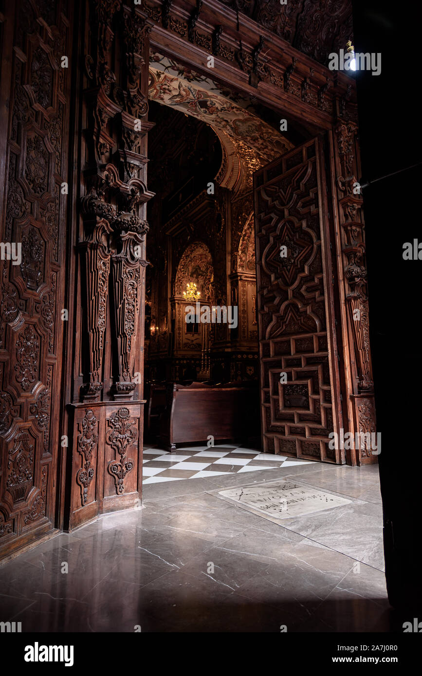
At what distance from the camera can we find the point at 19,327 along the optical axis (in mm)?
2354

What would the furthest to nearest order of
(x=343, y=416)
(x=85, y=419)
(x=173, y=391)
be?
(x=173, y=391) → (x=343, y=416) → (x=85, y=419)

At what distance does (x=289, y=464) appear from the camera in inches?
188

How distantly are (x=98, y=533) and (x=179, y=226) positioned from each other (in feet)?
33.8

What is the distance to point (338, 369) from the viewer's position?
4855mm

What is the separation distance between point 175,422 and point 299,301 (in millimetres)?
2562

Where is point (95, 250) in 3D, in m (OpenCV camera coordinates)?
(-0.87, -0.66, 2.90)

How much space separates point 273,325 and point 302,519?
3.21 m

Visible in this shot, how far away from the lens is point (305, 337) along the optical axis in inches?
202

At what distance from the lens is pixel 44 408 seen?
2578 mm

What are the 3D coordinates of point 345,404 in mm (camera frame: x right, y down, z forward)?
(1651, 823, 4766)

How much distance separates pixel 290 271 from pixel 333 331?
108cm

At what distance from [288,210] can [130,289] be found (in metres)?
3.18

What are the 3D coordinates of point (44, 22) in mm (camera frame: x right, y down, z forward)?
(-1160, -2202, 2701)

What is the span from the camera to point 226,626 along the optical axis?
1.48 m

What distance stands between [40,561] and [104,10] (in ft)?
13.6

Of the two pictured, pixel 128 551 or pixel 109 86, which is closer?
pixel 128 551

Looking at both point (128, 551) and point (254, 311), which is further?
point (254, 311)

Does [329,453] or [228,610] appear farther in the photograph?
[329,453]

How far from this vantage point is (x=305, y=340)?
16.9 ft

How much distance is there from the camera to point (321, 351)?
16.2ft

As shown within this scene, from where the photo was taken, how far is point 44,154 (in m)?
2.67

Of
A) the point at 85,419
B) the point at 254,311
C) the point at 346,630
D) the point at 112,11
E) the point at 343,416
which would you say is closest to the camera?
the point at 346,630
